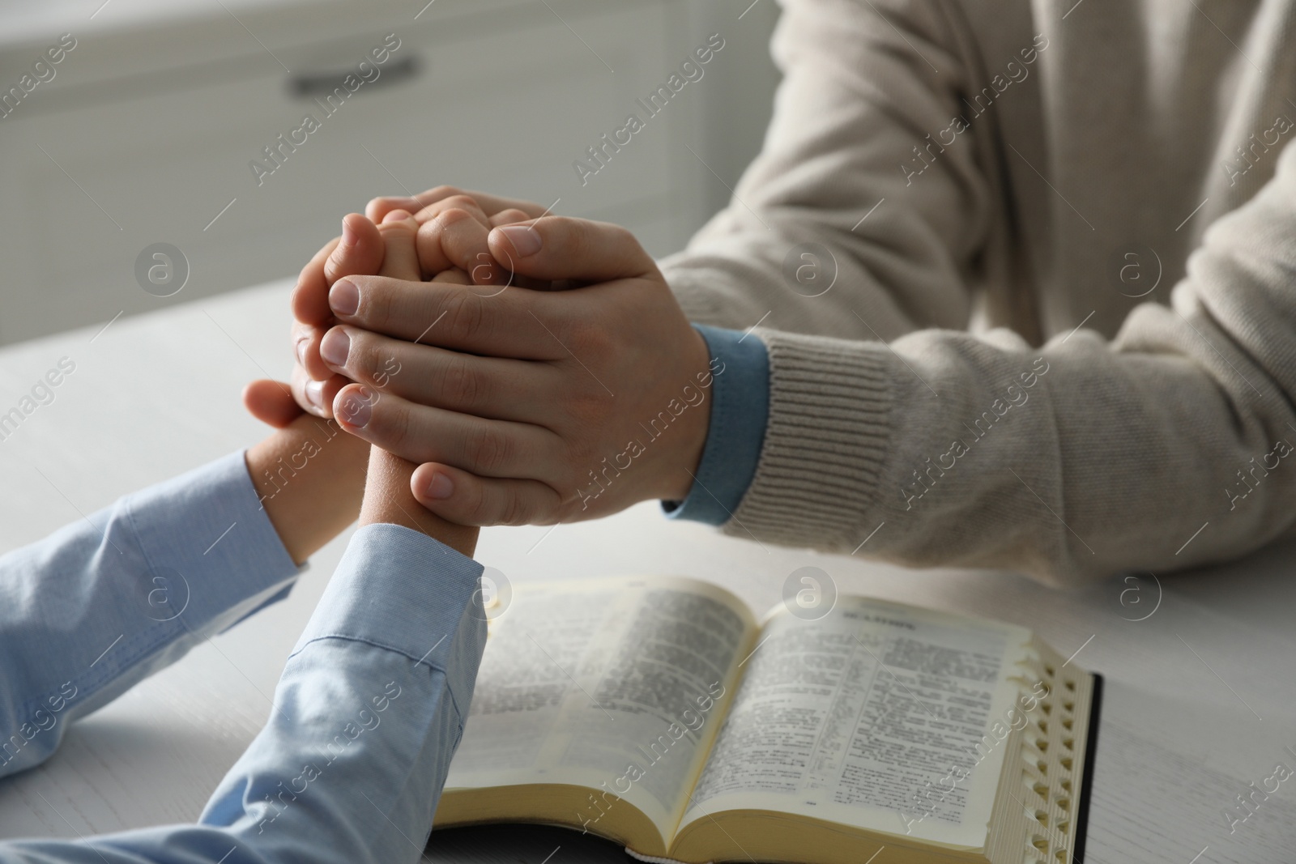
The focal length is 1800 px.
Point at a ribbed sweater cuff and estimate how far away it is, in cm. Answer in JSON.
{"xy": [818, 442], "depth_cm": 78.4}
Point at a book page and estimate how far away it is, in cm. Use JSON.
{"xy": [870, 721], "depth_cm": 70.1}
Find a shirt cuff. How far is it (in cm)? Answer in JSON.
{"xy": [730, 427], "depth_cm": 78.7}
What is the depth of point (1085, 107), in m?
0.98
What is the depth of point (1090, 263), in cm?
101.4
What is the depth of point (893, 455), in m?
0.78
